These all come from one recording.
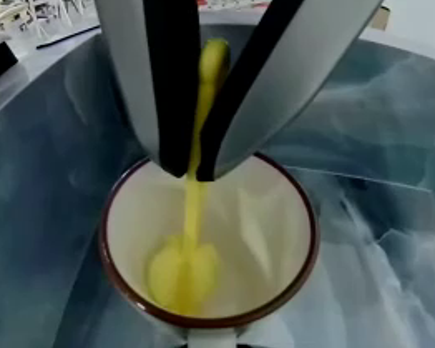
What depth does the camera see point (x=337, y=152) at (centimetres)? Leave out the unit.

22.7

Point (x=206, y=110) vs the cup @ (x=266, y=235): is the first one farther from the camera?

no

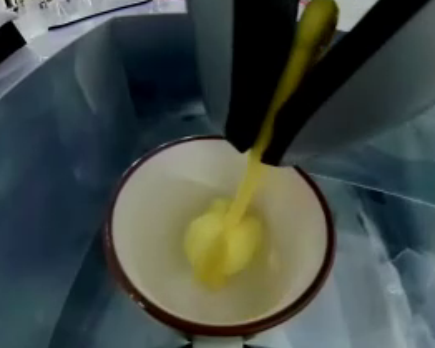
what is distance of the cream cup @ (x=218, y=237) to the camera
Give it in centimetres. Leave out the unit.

11.3

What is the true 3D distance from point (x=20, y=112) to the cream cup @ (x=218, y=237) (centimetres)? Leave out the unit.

11.1

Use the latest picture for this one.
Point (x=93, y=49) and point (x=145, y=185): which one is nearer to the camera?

point (x=145, y=185)

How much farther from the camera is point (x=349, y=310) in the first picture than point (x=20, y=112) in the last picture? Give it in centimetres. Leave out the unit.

4.4

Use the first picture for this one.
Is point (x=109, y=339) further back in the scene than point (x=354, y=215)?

no

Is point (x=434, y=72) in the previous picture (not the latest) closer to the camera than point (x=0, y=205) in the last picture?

no

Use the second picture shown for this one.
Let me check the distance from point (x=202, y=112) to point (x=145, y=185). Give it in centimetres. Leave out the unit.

11.3

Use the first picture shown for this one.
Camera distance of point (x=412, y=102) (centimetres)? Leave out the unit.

17.7

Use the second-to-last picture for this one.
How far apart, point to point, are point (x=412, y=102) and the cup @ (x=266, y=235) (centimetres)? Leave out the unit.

17.6

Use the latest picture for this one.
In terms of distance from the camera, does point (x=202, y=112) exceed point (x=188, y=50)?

yes

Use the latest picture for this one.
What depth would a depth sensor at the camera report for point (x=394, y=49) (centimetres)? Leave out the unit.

4.4

